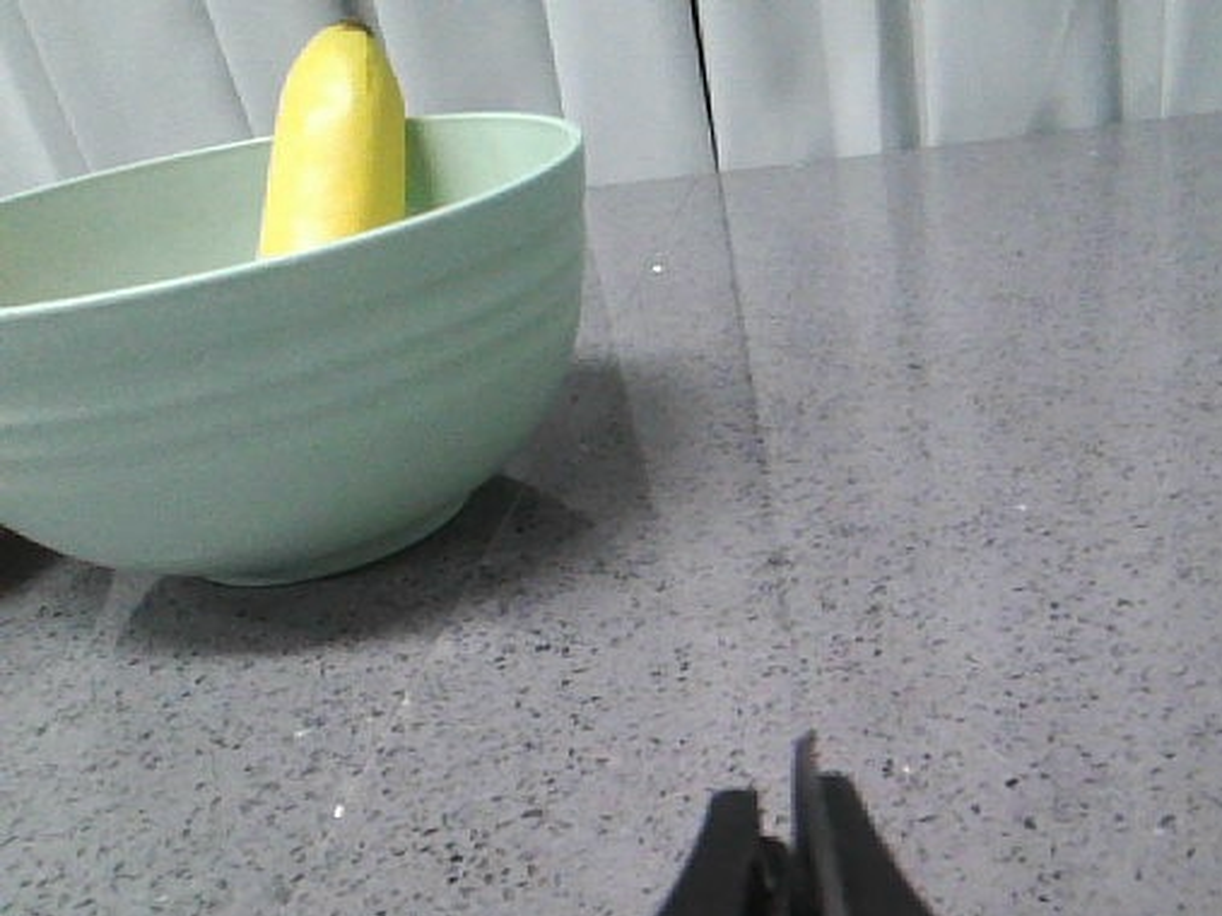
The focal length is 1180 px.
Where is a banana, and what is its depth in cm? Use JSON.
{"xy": [341, 133], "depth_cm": 37.0}
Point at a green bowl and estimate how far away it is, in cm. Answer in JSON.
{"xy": [222, 415], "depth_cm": 27.2}
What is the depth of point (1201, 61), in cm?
69.4
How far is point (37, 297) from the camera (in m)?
0.377
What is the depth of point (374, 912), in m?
0.220
